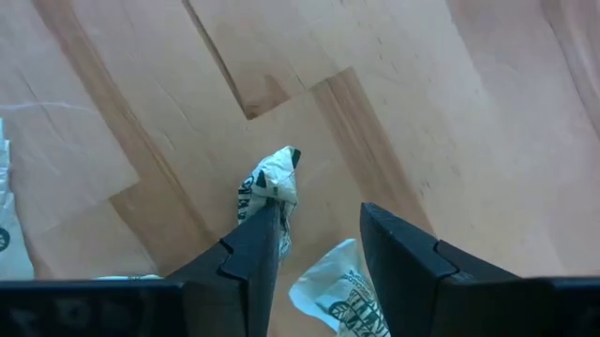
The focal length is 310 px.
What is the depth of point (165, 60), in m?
0.106
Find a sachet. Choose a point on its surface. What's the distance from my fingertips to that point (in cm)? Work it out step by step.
Where the fingertips would meet: pixel (326, 219), depth ≈ 10.9 cm
Sachet: pixel (272, 187), depth ≈ 10.4 cm
Ahead = object depth - fingertip depth = 10.4 - 10.9 = -0.5 cm
Right of the fingertips ≈ -1.9 cm
Down from the fingertips ≈ -1.2 cm
Total distance = √(ahead² + right² + down²) = √((-0.5)² + (-1.9)² + (-1.2)²) = 2.3 cm
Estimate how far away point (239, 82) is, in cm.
10.9
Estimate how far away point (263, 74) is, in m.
0.110
